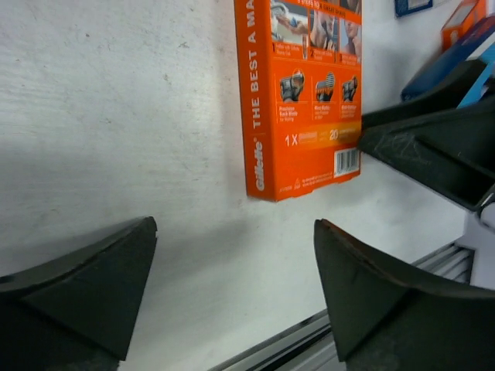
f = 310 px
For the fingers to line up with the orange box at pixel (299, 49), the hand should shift 1.4 inches to the right.
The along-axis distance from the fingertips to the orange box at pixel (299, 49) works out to 3.6 inches.
